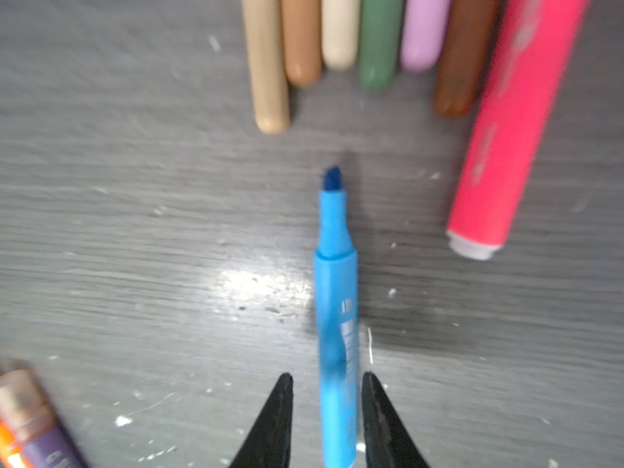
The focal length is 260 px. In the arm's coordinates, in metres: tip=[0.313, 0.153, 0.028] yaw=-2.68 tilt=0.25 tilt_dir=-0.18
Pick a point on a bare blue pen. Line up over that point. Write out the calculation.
Bare blue pen: at (334, 284)
Spot straight below the gripper: (329, 380)
Error right in the image ≈ 0.002 m
Error up in the image ≈ 0.037 m
Image right, in the arm's axes = (cos(yaw), sin(yaw)) = (cos(-2.68), sin(-2.68)) = (-0.895, -0.445)
Image up, in the arm's axes = (-sin(yaw), cos(yaw)) = (0.445, -0.895)
Move = error right * image right + error up * image up = 0.002 * (-0.895, -0.445) + 0.037 * (0.445, -0.895) = (0.015, -0.034) m
New position = tip + move = (0.313, 0.153) + (0.015, -0.034) = (0.328, 0.119) m
Distance to move = sqrt(0.015^2 + (-0.034)^2) = 0.037 m
Lined up to begin with (within 0.02 m)? 0.037 >= 0.02, so no
